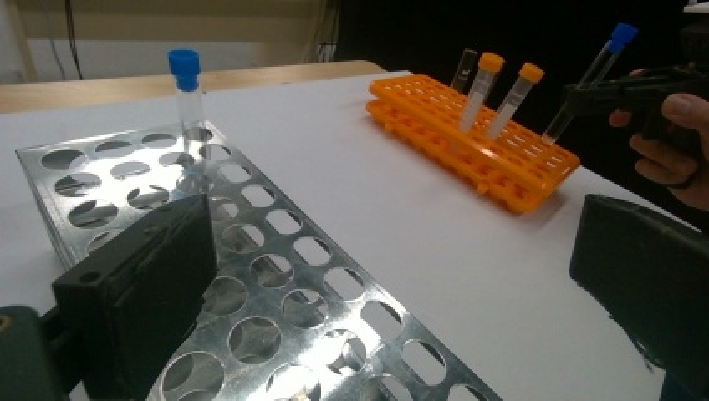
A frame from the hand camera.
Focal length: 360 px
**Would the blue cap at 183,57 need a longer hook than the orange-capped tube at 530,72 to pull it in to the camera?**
no

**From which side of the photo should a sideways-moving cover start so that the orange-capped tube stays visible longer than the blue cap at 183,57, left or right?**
left

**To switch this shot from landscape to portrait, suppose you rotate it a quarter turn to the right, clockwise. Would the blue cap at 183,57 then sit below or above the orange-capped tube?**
above

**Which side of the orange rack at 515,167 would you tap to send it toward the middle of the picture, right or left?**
right

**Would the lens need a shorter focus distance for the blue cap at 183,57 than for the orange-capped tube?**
yes

